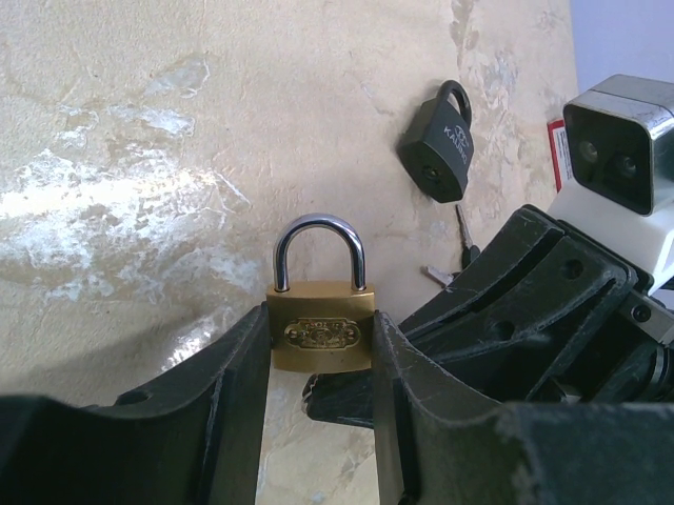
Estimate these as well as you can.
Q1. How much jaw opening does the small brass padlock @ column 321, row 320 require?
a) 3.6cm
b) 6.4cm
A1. a)

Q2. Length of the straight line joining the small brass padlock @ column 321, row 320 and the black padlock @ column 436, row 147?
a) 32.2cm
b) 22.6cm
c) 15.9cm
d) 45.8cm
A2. c)

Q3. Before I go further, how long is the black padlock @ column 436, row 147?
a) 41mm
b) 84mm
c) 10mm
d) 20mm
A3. b)

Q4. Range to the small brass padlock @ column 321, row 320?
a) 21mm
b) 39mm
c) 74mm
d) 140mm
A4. d)

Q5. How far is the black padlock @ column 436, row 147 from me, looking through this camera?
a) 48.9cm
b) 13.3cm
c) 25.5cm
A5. c)

